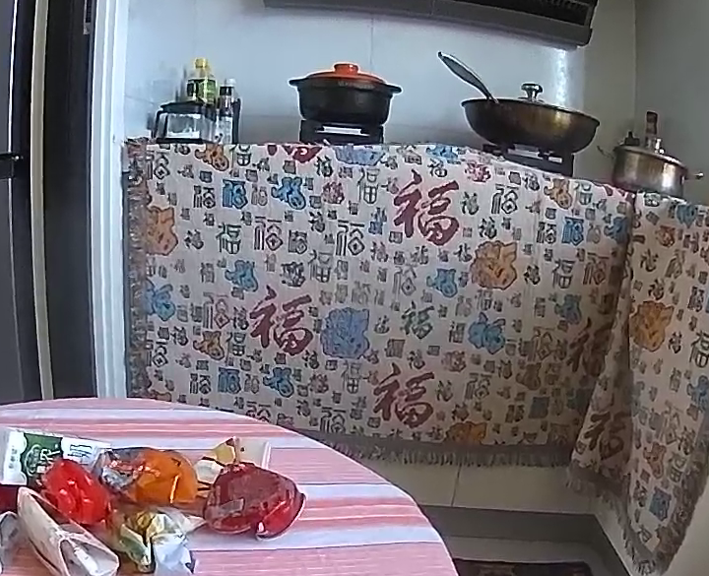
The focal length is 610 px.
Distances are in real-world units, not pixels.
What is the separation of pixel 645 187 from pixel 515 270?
1.076 ft

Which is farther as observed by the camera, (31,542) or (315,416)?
(315,416)

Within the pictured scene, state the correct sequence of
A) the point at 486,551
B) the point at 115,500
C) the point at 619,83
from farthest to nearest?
the point at 619,83 > the point at 486,551 > the point at 115,500

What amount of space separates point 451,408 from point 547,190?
0.422 metres

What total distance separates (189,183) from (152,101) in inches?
10.69

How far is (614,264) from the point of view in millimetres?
1026

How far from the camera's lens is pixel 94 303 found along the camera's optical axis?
0.973 metres

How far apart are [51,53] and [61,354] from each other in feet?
1.790

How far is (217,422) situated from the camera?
634 millimetres

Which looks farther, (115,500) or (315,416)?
(315,416)

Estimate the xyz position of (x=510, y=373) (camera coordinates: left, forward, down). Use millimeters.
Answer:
(-283, 1058, 144)

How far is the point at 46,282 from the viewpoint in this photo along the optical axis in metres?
0.963

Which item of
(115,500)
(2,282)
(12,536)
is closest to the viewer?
(12,536)

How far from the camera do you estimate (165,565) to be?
340mm

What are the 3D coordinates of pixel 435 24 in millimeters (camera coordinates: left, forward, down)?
(-240, 1547, -730)

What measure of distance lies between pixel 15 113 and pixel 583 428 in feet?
3.802

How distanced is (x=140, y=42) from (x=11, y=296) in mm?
535

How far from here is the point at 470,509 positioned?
1124mm

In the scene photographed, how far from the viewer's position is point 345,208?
3.276ft

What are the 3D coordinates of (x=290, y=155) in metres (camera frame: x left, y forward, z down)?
(0.100, 0.983, -0.222)

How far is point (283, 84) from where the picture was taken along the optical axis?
1.540 metres

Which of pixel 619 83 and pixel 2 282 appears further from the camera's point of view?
pixel 619 83

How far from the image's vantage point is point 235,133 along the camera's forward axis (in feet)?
4.909
